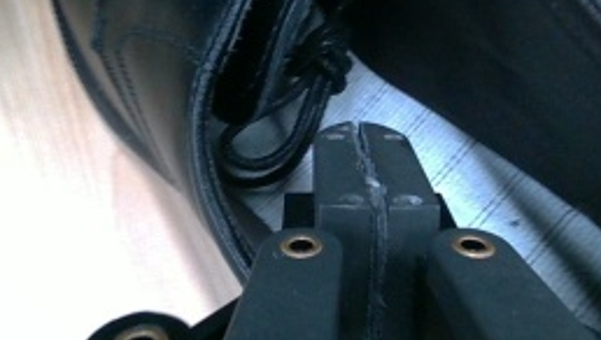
The range from the camera to pixel (54, 91) is 20.9 cm.
Pixel (45, 313) is at a depth of 17.8 cm.
Looking at pixel (154, 296) and pixel (362, 243), the one further back is pixel (154, 296).
Pixel (364, 166) appears at a camera distance of 9.2 cm.
Of pixel (303, 268) and pixel (101, 231), the shallower in depth is pixel (303, 268).
